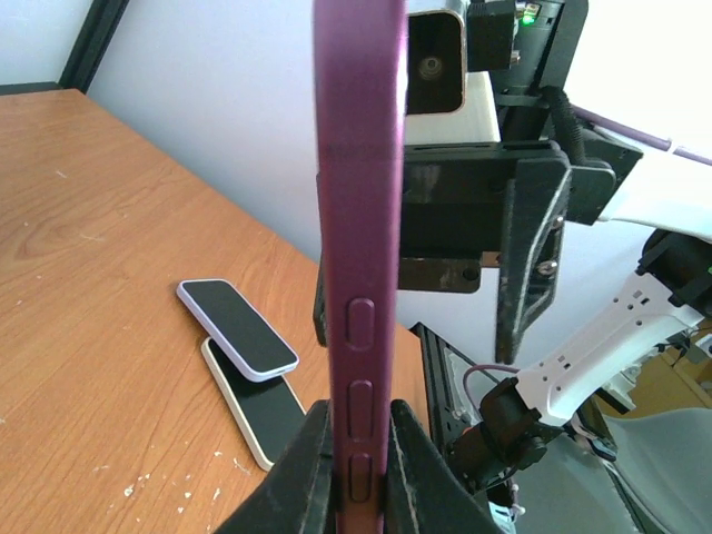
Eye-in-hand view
Which of the spot at 498,455 and the spot at 59,283 is at the front, depth-wise?
spot at 59,283
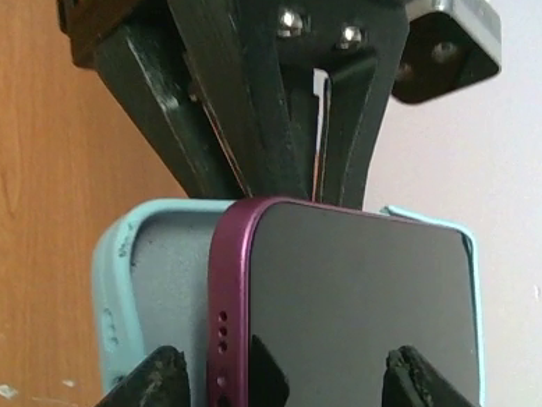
Which of the spot at 123,209 and the spot at 31,247 is at the front, depth-wise?
spot at 31,247
